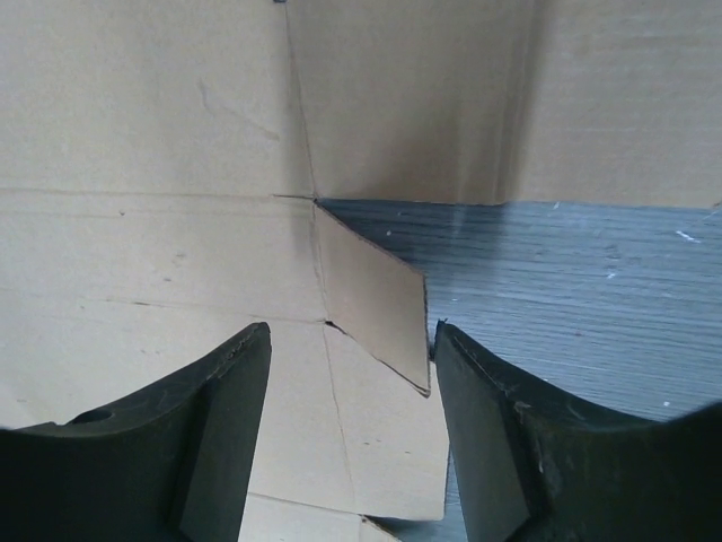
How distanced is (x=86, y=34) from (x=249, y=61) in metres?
0.056

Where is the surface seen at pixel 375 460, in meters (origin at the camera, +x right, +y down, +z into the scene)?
(0.012, 0.106, 0.255)

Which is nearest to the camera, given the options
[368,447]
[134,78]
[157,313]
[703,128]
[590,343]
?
[703,128]

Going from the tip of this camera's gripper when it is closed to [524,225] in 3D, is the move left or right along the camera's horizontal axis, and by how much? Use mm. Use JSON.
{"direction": "right", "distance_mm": 58}

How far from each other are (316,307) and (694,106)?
142 millimetres

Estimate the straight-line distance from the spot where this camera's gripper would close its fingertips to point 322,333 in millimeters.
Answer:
53

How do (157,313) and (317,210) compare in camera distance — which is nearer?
(317,210)

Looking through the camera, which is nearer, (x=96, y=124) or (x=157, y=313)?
(x=96, y=124)

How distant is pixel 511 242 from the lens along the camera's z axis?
15.1 cm

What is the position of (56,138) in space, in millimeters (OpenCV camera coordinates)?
(-114, -53, 167)

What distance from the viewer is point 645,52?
11.0 cm

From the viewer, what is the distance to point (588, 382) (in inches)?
7.14

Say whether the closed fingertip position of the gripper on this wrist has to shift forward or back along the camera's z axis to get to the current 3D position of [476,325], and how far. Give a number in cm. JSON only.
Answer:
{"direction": "forward", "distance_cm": 2.8}

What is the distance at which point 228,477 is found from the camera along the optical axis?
0.102 meters

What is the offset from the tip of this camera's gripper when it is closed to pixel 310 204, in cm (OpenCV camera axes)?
(-1.4, -4.3, 1.0)

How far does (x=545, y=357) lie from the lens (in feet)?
0.586

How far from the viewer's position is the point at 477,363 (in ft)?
0.340

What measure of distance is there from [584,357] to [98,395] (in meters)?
0.284

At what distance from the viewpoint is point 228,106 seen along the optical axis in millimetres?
144

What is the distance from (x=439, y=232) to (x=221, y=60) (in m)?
0.089

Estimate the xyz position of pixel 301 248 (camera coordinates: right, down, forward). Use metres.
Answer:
(-0.021, -0.011, 0.173)

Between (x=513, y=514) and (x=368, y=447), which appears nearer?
(x=513, y=514)

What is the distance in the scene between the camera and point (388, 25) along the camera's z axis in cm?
11.9

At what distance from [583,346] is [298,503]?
23.6cm

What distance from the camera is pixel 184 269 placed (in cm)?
19.5

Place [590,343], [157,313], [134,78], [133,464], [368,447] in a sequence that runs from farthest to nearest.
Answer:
1. [368,447]
2. [157,313]
3. [590,343]
4. [134,78]
5. [133,464]

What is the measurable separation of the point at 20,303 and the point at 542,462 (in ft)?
0.903
